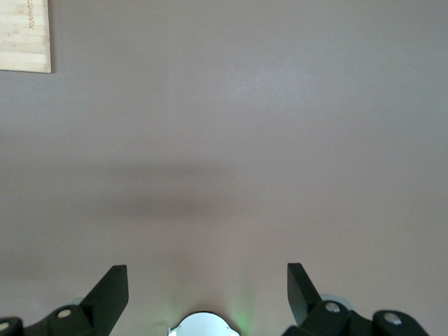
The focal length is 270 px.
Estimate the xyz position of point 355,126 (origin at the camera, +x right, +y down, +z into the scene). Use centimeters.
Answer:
(29.5, -9.8, 61.4)

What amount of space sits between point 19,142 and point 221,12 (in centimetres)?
54.9

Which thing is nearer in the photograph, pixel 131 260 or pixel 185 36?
pixel 185 36

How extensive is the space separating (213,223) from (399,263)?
48.1 centimetres

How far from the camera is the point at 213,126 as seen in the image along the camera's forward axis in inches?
24.36

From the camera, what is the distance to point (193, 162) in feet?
2.08

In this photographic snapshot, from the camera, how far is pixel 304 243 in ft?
2.19

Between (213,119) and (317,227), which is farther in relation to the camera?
(317,227)

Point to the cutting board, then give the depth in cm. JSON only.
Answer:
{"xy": [24, 35], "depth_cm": 58.6}

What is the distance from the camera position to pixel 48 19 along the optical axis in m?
0.58

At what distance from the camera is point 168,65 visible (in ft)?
1.95

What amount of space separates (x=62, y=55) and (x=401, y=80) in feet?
2.47

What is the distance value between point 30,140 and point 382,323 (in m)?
0.75

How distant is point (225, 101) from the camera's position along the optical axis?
608 mm

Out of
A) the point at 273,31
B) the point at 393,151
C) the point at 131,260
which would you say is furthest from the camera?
the point at 131,260

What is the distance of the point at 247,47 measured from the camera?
0.59m

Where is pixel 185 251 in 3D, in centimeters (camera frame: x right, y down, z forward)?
(-10.2, 20.7, 67.7)

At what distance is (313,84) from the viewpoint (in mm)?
598
